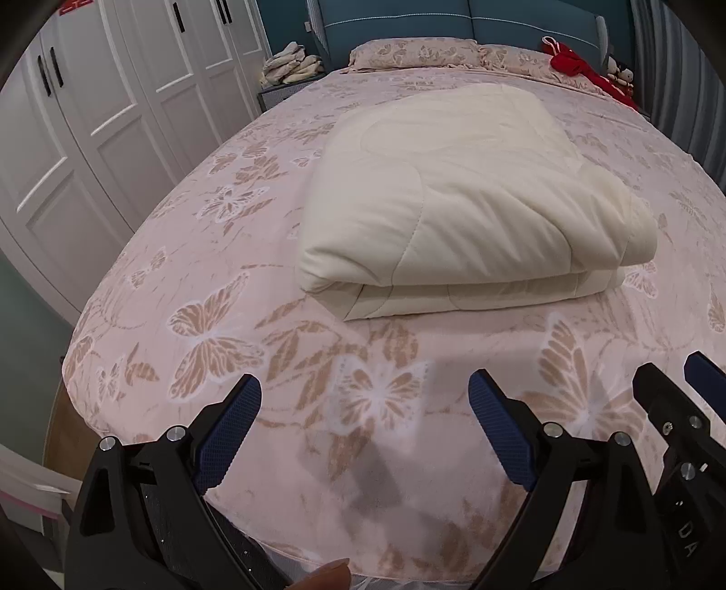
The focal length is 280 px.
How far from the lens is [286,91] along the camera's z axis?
133.1 cm

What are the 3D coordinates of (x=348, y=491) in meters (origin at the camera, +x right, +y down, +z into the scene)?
(-0.009, 0.112, 0.132)

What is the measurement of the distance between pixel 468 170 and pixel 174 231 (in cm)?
39.4

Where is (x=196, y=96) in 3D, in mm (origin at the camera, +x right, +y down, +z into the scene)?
(-811, -968, 911)

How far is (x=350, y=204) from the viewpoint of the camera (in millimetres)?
143

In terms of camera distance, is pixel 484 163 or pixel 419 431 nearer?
pixel 484 163

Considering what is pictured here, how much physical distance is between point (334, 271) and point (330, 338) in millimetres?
66

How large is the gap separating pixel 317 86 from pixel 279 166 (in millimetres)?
774

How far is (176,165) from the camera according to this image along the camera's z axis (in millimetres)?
933

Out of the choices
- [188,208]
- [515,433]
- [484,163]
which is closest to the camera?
[515,433]

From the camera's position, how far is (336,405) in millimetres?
165

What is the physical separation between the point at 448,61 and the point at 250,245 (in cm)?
129.5

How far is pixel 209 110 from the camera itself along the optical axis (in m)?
1.034

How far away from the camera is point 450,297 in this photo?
175 mm

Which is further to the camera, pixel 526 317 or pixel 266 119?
pixel 266 119

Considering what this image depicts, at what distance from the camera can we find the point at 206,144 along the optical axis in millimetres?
1082

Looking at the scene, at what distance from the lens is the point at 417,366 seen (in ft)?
0.565

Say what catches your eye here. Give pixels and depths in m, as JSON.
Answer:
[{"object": "cream quilted blanket", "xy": [467, 199], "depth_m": 0.120}, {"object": "pink butterfly-print bed", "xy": [226, 226], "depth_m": 0.313}]
